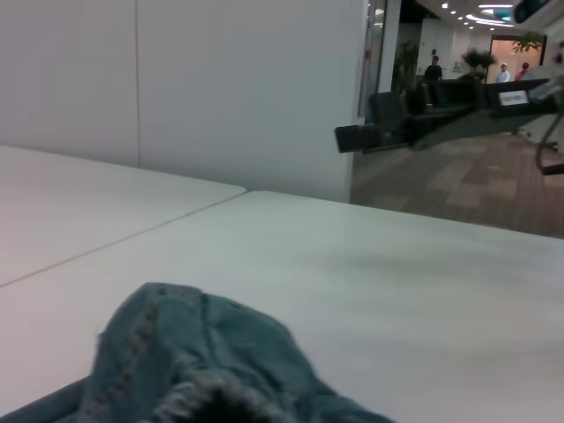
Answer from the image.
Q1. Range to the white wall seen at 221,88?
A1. About 85.7 cm

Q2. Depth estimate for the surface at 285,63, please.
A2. About 80.6 cm

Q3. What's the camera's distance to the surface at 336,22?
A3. About 76.5 cm

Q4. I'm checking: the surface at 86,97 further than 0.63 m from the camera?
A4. Yes

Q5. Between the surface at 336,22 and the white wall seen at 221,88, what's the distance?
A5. About 20.8 cm

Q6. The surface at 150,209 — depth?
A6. About 66.2 cm

